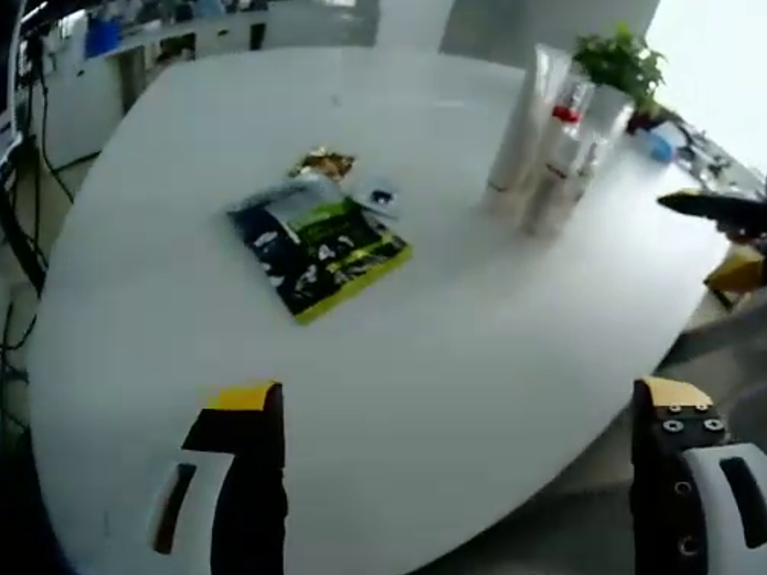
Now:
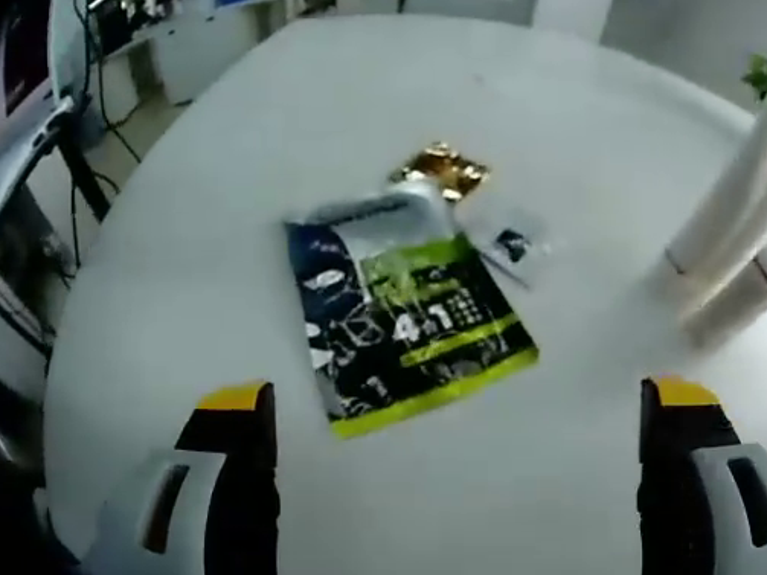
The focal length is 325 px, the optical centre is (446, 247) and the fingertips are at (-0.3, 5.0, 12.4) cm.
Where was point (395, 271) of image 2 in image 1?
[310, 223]
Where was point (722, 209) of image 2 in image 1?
[516, 142]
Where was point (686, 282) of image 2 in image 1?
[509, 197]
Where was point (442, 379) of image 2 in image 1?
[358, 273]
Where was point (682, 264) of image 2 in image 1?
[498, 184]
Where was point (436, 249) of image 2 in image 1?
[333, 208]
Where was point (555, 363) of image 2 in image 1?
[427, 255]
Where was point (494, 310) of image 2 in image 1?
[380, 233]
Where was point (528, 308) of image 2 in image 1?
[400, 229]
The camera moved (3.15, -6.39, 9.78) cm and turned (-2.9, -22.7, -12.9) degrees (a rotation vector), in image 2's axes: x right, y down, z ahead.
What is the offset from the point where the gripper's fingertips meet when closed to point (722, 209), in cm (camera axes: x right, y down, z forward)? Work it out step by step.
In image 1: (516, 142)
Lens distortion: significant, but it mostly cancels in the depth
With the camera's turn undone = (516, 142) rotated by (2.9, 22.7, 12.9) degrees = (706, 138)
Disparity in y = 138 - 209 = -71 px
Pixels from centre = 138 - 247 = -109 px
Depth = (focal length * move down - pixels from centre * move ahead) / disparity = (325 * (-6.39) - (-109) * 9.78) / (-71) = (-2076.75 - (-1066.02)) / (-71) = -1010.73 / (-71) = 14.2 cm
Right of the camera: about 16.7 cm
Down from the camera: about -2.3 cm
Offset = (right, down, depth) - fingertips = (16.7, -2.3, 14.2) - (-0.3, 5.0, 12.4) = (17.0, -7.3, 1.8) cm
Between the fingers? no
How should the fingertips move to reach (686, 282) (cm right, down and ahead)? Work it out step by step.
In image 1: (509, 197)
Lens distortion: too large to triangulate
Depth: about 19.1 cm
Right of the camera: about 17.9 cm
Down from the camera: about 2.6 cm
Offset = (right, down, depth) - fingertips = (17.9, 2.6, 19.1) - (-0.3, 5.0, 12.4) = (18.2, -2.4, 6.7) cm
Between the fingers? no
